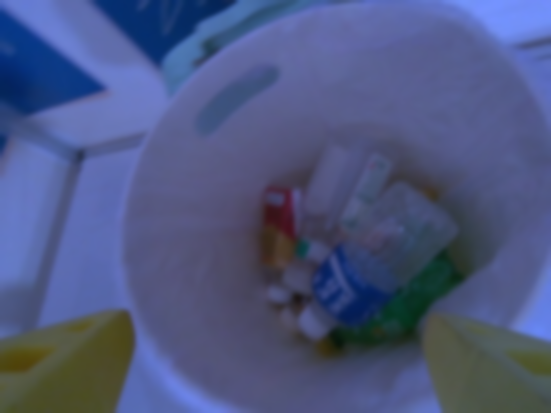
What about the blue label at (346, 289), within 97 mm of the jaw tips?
No.
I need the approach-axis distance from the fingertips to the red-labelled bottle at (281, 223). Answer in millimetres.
250 mm.
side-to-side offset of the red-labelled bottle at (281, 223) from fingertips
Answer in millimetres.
Right: 4 mm.
